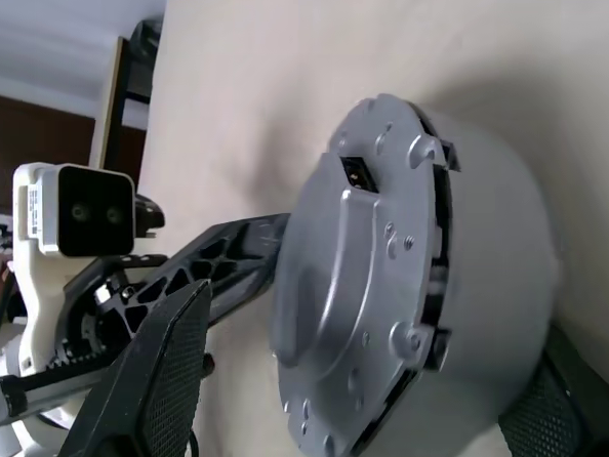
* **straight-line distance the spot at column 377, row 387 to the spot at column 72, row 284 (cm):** 13.9
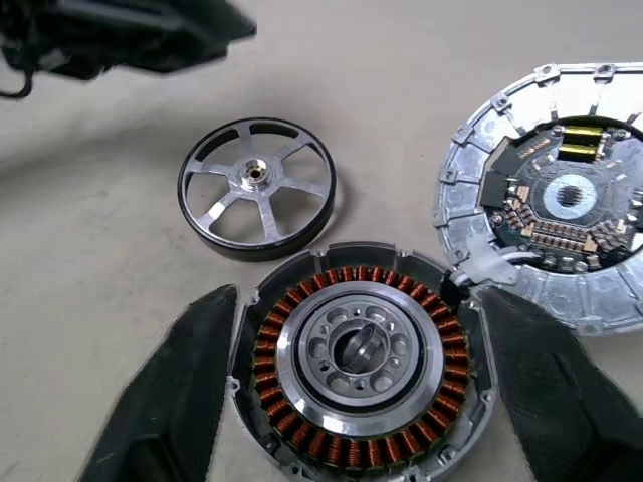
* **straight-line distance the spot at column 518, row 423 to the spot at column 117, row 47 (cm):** 19.3
